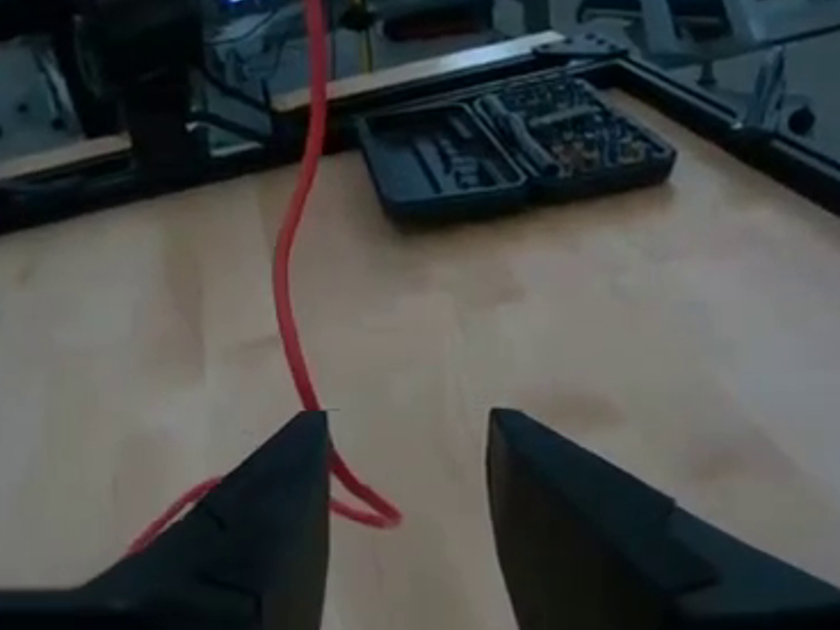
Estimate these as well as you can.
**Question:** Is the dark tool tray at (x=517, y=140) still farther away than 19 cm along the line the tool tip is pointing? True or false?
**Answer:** True

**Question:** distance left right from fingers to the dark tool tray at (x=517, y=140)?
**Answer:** Right: 10.7 cm

